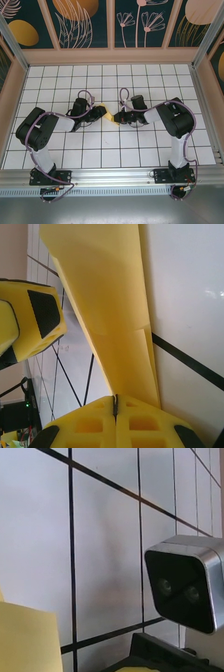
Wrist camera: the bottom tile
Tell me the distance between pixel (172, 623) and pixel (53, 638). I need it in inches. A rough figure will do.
That's roughly 9 in.

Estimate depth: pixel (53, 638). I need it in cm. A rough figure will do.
About 11 cm from the camera.

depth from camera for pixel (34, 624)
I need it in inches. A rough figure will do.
Roughly 4 in from the viewpoint.

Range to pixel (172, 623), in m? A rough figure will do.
0.33 m or so.

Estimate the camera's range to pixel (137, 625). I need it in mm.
253 mm.

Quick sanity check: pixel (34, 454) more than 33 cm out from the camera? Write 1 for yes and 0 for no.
0

